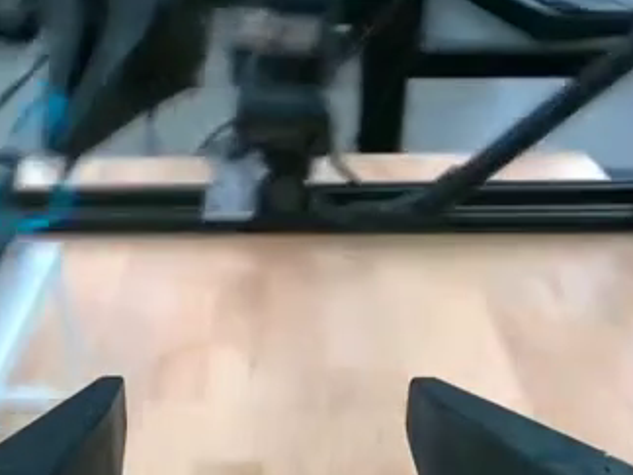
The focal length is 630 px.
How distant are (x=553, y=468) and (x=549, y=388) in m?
0.443

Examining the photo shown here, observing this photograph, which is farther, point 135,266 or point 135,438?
point 135,266

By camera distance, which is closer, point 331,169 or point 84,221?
point 84,221

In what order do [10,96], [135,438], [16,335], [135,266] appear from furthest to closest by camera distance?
[10,96] > [135,266] > [135,438] > [16,335]

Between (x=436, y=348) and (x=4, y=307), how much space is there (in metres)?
0.330

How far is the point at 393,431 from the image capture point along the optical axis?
1.457 ft

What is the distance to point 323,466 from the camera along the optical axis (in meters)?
0.416

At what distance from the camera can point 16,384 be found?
461mm

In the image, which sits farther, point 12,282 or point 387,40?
point 387,40

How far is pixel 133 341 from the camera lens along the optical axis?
0.509 m

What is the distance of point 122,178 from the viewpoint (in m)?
0.725

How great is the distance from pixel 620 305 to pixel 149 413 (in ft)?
1.303

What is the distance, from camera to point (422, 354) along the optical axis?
511 millimetres

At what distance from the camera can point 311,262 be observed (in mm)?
609

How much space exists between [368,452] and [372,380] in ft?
0.224

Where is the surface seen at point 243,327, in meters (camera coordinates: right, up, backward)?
(-0.063, -0.076, -0.529)

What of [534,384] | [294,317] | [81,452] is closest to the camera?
[81,452]

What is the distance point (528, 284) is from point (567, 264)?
52mm

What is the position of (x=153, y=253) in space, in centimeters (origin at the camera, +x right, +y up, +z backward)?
(-16.4, -1.6, -61.8)

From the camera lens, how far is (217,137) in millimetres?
773

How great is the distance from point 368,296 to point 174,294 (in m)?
0.173

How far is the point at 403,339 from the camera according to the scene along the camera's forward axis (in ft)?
1.723

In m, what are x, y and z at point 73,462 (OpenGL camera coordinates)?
(-0.029, -0.027, -0.070)
